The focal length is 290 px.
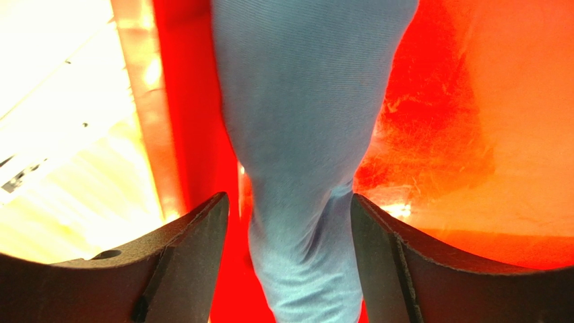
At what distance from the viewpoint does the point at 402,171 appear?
18.9 cm

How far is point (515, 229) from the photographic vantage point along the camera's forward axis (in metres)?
0.21

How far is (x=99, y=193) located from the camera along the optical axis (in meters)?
0.22

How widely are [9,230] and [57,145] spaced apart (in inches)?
4.41

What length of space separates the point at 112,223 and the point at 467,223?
0.28m

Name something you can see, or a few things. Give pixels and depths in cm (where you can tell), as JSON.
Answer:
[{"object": "shirt", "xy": [303, 101]}, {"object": "red tray floor", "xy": [465, 101], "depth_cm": 16.3}]

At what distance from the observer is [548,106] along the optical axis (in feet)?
0.54

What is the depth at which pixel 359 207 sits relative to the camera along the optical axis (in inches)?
5.01

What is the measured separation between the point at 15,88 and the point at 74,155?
5.0 centimetres

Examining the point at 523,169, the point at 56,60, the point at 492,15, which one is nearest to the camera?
the point at 492,15

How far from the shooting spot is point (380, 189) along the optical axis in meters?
0.20

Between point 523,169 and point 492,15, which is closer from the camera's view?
point 492,15

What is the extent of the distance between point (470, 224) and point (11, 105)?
318 mm

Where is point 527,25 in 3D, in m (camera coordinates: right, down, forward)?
(0.116, -0.068, 0.142)

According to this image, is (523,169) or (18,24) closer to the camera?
(18,24)

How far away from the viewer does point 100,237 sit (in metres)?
0.24

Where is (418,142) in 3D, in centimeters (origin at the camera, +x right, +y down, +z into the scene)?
(7.8, -1.3, 17.8)

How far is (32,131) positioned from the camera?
0.19 metres
